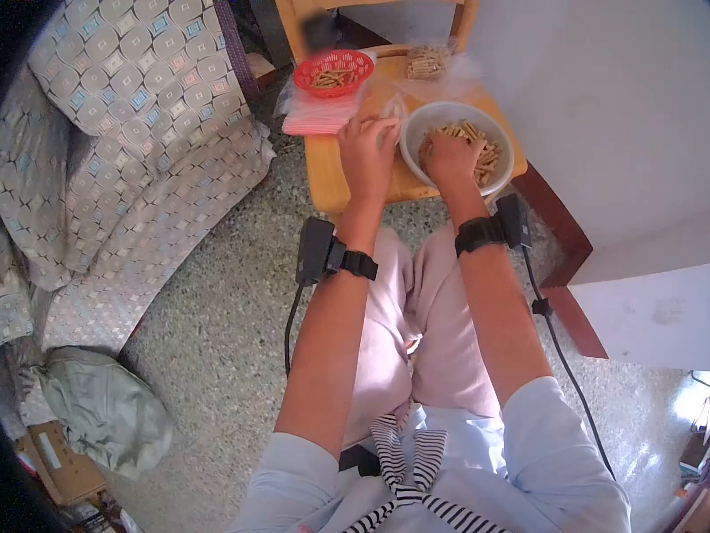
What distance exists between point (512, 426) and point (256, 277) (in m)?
0.89

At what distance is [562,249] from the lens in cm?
76.1

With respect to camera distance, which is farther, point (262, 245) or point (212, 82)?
point (262, 245)

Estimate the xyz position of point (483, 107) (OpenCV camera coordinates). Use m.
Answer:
(0.263, -0.343, 0.462)

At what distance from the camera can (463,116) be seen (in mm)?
439

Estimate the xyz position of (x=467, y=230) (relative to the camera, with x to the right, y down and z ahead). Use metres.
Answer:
(0.135, -0.044, 0.310)

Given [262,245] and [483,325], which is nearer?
[483,325]

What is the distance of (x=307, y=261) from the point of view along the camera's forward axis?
0.28 m

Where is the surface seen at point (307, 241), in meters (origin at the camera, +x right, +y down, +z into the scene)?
(-0.051, -0.027, 0.288)

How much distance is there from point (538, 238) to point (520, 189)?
20.0 centimetres

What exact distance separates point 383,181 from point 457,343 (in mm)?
248

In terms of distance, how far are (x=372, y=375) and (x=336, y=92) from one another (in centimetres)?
52.6

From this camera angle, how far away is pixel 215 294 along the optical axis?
941mm

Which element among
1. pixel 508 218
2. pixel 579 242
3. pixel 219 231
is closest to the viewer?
pixel 508 218

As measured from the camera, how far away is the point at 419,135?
1.468ft

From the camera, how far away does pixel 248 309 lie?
911mm

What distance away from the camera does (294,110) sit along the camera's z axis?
19.09 inches

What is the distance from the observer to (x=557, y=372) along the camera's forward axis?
751mm

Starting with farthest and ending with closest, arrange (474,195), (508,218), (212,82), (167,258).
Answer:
1. (167,258)
2. (212,82)
3. (474,195)
4. (508,218)

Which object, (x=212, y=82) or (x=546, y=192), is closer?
(x=212, y=82)

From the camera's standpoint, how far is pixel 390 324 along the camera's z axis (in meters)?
0.37

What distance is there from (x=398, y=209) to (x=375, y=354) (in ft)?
2.09

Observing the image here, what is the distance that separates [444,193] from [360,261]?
0.15 m
